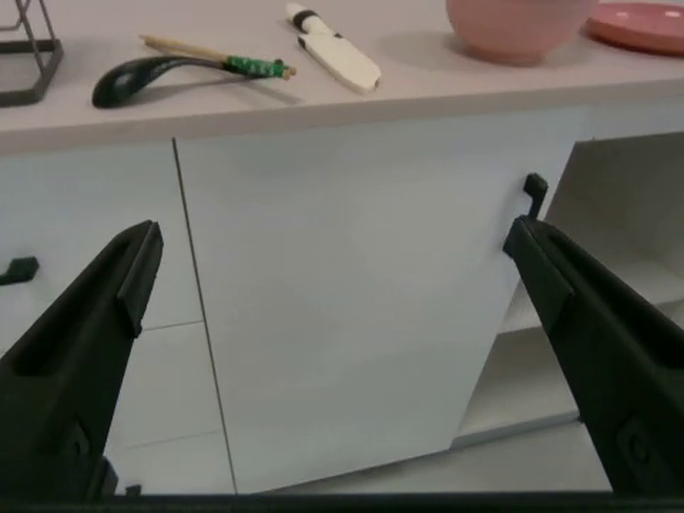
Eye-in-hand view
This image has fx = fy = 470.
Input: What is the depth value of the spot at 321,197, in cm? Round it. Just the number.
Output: 44
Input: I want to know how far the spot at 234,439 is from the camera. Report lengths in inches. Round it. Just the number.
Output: 26
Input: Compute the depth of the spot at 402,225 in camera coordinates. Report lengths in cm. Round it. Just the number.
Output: 49
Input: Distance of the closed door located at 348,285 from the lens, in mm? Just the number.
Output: 521
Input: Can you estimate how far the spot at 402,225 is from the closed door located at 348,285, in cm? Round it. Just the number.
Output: 9
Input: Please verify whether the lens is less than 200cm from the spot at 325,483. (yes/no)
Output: Yes.
